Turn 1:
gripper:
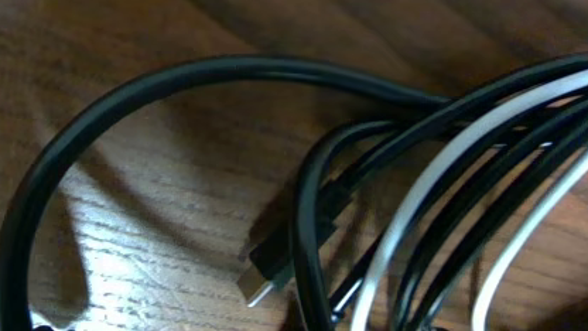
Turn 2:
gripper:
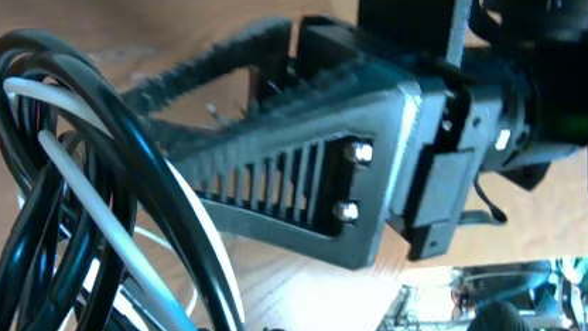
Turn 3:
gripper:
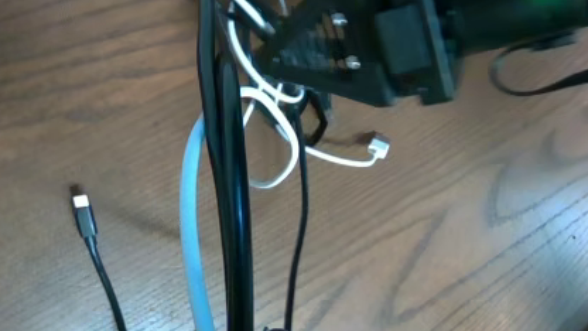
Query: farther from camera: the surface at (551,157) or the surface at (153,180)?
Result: surface at (551,157)
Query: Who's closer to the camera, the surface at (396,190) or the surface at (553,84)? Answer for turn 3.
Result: surface at (396,190)
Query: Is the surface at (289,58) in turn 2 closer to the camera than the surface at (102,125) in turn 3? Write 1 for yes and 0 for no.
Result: 1
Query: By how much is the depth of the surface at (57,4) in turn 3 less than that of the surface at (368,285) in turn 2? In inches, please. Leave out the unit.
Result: 18.6
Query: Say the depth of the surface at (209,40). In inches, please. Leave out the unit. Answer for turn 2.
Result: 21.4
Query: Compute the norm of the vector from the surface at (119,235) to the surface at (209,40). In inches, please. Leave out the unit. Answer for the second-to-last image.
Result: 19.2
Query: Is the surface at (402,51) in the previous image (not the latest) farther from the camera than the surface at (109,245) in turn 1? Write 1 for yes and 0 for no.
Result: 1
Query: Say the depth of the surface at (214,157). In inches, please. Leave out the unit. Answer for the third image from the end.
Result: 3.7
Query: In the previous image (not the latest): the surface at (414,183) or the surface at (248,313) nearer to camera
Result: surface at (414,183)
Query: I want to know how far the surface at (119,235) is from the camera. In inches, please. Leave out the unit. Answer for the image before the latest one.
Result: 3.5
